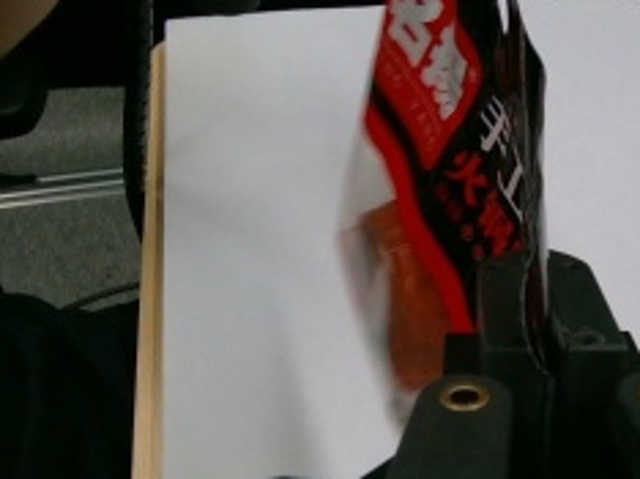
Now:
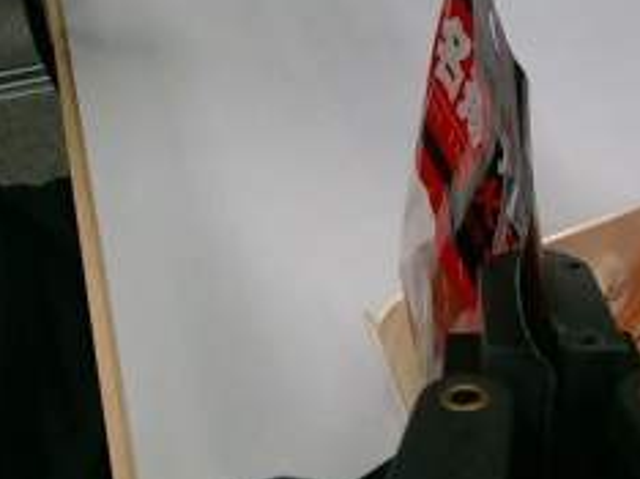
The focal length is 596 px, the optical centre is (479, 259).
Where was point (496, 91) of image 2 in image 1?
moved
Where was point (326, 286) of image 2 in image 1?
out of view
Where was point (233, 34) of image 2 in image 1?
[343, 165]
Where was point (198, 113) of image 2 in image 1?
[297, 252]
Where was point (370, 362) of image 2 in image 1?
out of view
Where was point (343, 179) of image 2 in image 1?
hidden
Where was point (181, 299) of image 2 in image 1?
out of view
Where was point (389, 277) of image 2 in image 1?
out of view
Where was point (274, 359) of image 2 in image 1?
out of view
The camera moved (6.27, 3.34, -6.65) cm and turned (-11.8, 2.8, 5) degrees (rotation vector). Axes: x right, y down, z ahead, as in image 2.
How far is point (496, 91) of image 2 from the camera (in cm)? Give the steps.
Same point in image 1: it moved, so can't triangulate
Depth ≈ 10.1 cm
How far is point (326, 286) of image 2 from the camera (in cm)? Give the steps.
Same point in image 1: out of view, so can't triangulate
Depth ≈ 32.5 cm
